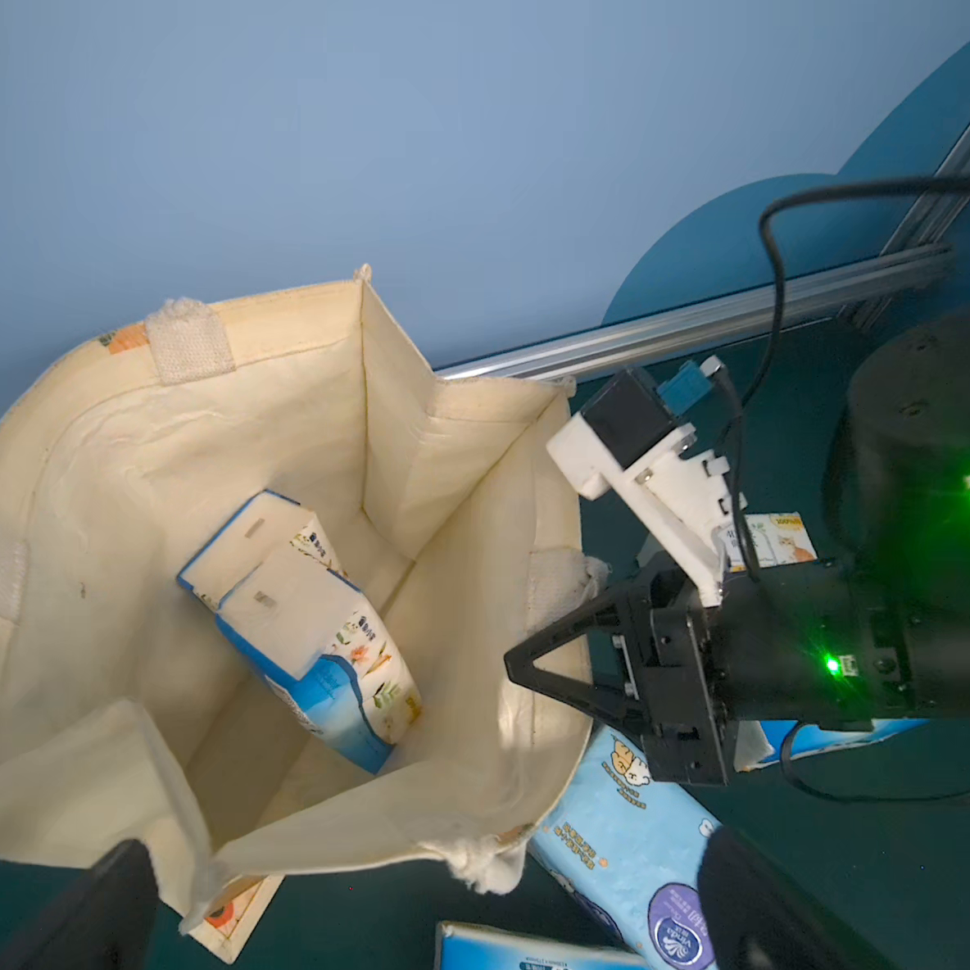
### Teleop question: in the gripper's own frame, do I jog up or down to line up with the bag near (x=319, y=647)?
Down

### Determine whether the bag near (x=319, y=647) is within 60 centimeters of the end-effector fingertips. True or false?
True

